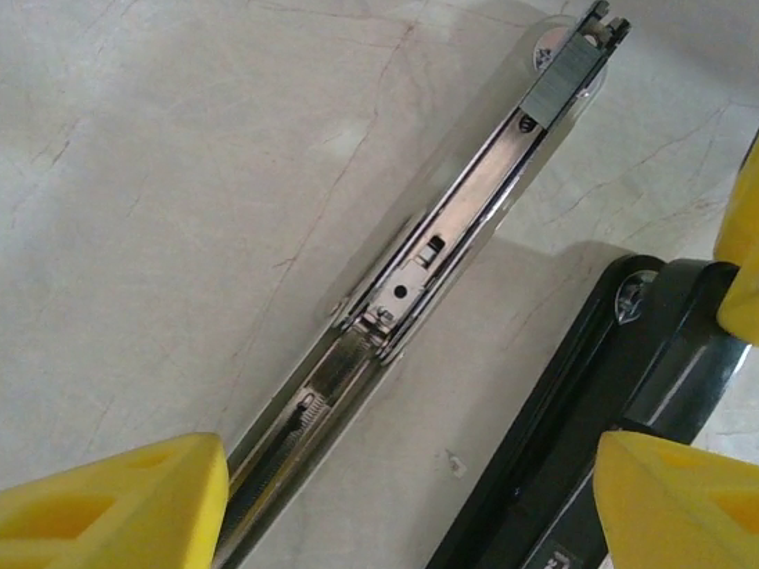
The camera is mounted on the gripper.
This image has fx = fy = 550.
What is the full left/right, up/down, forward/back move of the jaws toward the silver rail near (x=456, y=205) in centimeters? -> 2 right, 1 up and 9 forward
